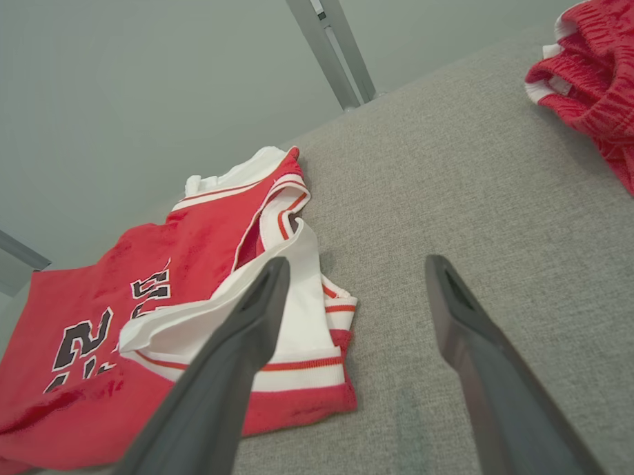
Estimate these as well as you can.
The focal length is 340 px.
[request] How far is the garment located at (x=179, y=267) from me, looking through this camera? Tell me briefly.
[reply] 291 mm from the camera.
[request] Next: the spot at pixel (x=477, y=405) or the spot at pixel (x=594, y=88), which is closer to the camera? Tell me briefly.
[reply] The spot at pixel (x=477, y=405) is closest.
[request] Distance from camera to the spot at pixel (x=322, y=328) minus distance to the spot at pixel (x=482, y=392): what is it? Tell me briefly.
[reply] 111 mm, approximately.
[request] 100 mm — is the spot at pixel (x=607, y=71) closer than that to the camera? True or false?
[reply] false
[request] From the camera's point of view, is the spot at pixel (x=106, y=75) or the spot at pixel (x=630, y=372) farther away? Tell me briefly.
[reply] Looks like the spot at pixel (x=106, y=75).
[request] how far away is the spot at pixel (x=477, y=405) from the garment located at (x=179, y=267)
Tell me briefly.
[reply] Best guess: 267 mm.
[request] distance from the spot at pixel (x=594, y=88) to the spot at pixel (x=482, y=392)? Tell me briefly.
[reply] Straight line: 193 mm.
